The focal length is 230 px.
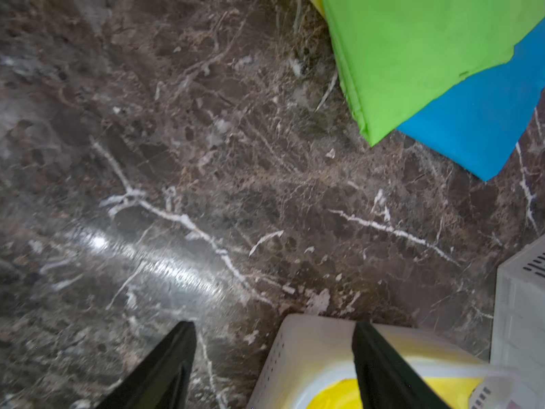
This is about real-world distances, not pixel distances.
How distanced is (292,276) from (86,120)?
228mm

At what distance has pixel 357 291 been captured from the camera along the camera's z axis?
0.996 feet

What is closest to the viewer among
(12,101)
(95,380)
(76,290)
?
(12,101)

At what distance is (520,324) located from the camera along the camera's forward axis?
15.31 inches

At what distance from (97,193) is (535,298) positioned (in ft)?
1.95

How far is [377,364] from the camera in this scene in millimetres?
80

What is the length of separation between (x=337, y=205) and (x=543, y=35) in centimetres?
29.3

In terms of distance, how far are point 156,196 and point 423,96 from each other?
0.24m

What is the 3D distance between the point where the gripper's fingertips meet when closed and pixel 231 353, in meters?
0.21

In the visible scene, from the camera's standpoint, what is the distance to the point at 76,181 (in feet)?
0.58

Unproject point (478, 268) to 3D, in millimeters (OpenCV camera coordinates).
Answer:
(349, 101, 383)

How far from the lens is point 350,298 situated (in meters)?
0.30

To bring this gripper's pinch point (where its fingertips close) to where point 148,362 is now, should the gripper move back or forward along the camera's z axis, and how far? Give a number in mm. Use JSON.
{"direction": "back", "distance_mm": 25}

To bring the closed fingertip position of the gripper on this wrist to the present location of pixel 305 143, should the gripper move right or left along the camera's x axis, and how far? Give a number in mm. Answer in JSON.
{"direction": "right", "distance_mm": 32}

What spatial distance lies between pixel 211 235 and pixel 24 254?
13.9 centimetres

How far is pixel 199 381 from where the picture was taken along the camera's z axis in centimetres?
26.3

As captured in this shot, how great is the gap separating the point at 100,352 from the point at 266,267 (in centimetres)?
17.2

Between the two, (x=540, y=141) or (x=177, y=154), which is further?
(x=540, y=141)

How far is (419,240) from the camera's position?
0.32 m

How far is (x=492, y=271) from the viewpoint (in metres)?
0.40

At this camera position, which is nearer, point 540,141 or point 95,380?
point 95,380

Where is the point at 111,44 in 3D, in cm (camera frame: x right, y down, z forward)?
(-11.2, -10.4, 16.0)

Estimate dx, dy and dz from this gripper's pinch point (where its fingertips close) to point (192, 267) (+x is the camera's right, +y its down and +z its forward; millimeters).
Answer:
(-79, 6, 127)

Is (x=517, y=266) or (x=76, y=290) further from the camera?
(x=517, y=266)

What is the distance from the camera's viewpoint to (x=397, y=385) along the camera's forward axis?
0.07 m

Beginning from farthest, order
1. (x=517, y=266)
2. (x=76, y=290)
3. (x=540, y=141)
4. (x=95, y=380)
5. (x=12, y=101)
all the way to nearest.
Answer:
(x=517, y=266) > (x=540, y=141) > (x=95, y=380) > (x=76, y=290) > (x=12, y=101)

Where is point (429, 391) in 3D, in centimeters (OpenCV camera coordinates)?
(4.2, 4.7, 6.1)
